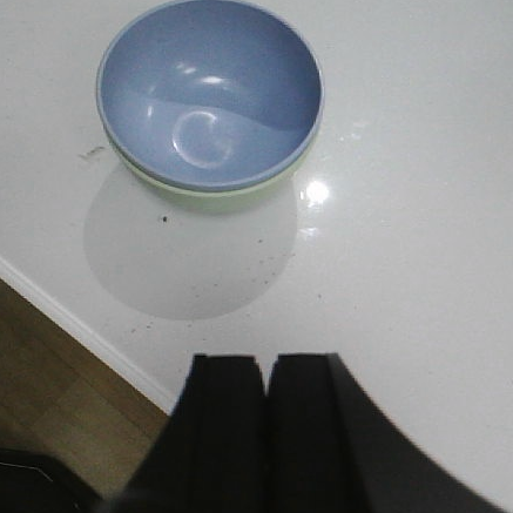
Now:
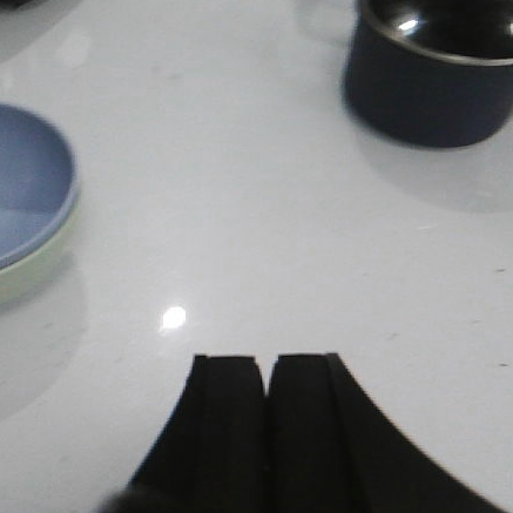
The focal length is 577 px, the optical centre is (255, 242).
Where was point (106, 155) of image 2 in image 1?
[338, 70]
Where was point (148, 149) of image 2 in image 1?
[382, 72]
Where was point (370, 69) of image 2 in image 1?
out of view
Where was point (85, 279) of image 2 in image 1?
[299, 203]
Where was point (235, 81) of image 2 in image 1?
[492, 5]
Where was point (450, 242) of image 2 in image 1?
out of view
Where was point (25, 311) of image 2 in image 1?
[242, 221]
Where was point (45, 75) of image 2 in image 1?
out of view
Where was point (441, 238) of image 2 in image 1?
out of view
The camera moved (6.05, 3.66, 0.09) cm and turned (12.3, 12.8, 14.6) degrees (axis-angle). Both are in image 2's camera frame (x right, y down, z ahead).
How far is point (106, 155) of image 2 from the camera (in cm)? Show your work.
Match in image 1: (338, 70)
Lens distortion: small
Corrected for the turn = (338, 70) rotated by (-12.3, -12.8, -14.6) degrees = (180, 199)
Disparity in x = 180 - 106 = 74 px
Pixels from centre = 180 - 255 = -75 px
Depth = (focal length * move right - pixels from centre * move ahead) / disparity = (577 * 6.05 - (-75) * 0.09) / 74 = (3490.85 - (-6.75)) / 74 = 3497.6 / 74 = 47.3 cm
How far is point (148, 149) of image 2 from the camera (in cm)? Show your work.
Match in image 1: (382, 72)
Lens distortion: small
Corrected for the turn = (382, 72) rotated by (-12.3, -12.8, -14.6) degrees = (221, 193)
Disparity in x = 221 - 148 = 73 px
Pixels from centre = 221 - 255 = -34 px
Depth = (focal length * move right - pixels from centre * move ahead) / disparity = (577 * 6.05 - (-34) * 0.09) / 73 = (3490.85 - (-3.06)) / 73 = 3493.91 / 73 = 47.9 cm
